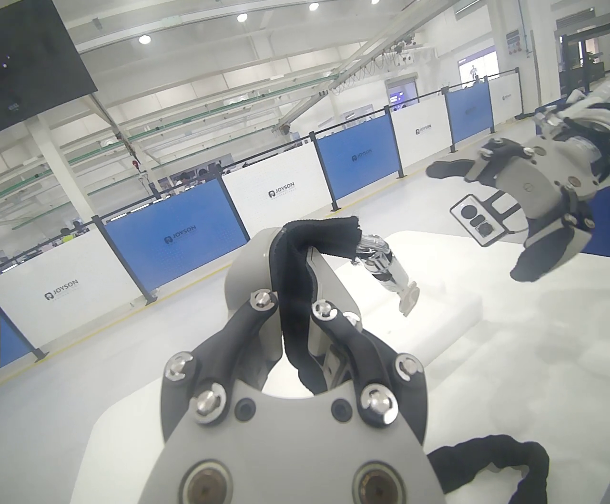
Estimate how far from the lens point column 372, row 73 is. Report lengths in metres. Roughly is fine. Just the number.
6.2
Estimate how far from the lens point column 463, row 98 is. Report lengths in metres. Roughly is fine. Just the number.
3.9
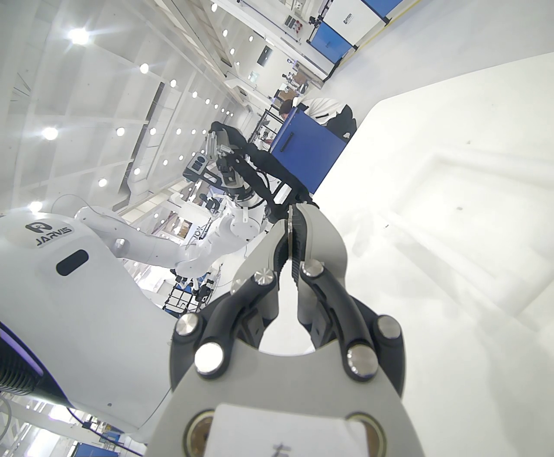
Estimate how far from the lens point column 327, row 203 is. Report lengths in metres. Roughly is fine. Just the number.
0.7
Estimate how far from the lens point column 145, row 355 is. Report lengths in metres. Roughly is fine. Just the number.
0.4
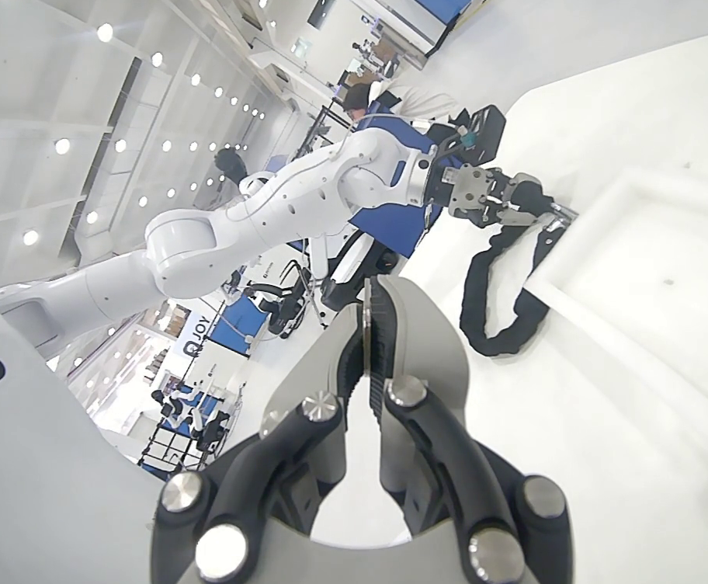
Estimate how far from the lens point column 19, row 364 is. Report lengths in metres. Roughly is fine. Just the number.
0.4
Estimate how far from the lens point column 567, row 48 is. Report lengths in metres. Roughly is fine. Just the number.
2.1
